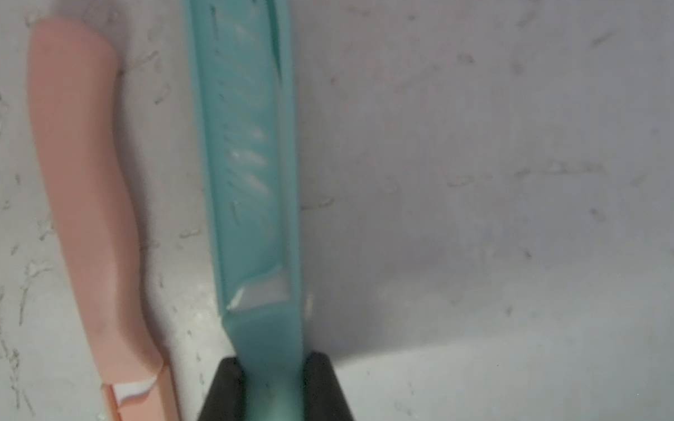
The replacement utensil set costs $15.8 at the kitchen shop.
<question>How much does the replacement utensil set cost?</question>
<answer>$15.8</answer>
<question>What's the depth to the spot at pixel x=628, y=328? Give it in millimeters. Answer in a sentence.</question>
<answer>The picture puts the spot at pixel x=628, y=328 at a depth of 100 millimeters.</answer>
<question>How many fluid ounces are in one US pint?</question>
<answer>16 fluid ounces</answer>
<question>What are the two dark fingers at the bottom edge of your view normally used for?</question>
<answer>Gripping and holding objects</answer>
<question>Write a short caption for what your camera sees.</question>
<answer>Pink and teal plastic items on a scuffed pale surface</answer>
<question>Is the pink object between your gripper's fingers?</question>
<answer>No, the pink object is lying off to the left of them.</answer>
